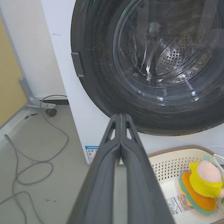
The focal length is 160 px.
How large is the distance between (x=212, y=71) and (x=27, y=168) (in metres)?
0.843

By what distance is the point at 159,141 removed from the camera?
561mm

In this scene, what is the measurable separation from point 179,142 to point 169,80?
0.229 meters

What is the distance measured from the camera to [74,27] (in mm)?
357

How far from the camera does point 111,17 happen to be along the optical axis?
358 millimetres

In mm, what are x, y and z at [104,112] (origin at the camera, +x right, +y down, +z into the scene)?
(-23, 0, 476)

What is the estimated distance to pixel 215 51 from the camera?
1.308ft

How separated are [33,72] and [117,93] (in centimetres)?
82.8

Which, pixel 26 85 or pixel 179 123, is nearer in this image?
pixel 179 123

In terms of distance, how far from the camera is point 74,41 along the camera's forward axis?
374mm

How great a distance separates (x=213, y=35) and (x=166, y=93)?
0.639 feet

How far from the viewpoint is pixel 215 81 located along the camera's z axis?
415mm

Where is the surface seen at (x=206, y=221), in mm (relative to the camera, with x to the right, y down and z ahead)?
(287, 337, 460)

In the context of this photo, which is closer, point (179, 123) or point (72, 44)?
point (72, 44)

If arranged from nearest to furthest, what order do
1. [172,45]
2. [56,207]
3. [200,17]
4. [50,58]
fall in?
[200,17] → [172,45] → [56,207] → [50,58]

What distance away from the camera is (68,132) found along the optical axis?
94.3 centimetres

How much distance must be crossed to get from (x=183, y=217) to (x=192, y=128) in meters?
0.291

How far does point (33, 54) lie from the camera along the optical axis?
979 millimetres

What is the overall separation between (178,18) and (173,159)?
449mm

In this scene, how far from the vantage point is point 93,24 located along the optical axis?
353 mm

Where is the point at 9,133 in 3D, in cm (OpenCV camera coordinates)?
(-62.4, 12.9, 100.5)

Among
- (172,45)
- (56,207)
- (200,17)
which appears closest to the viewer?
(200,17)

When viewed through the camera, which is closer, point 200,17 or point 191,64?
point 200,17
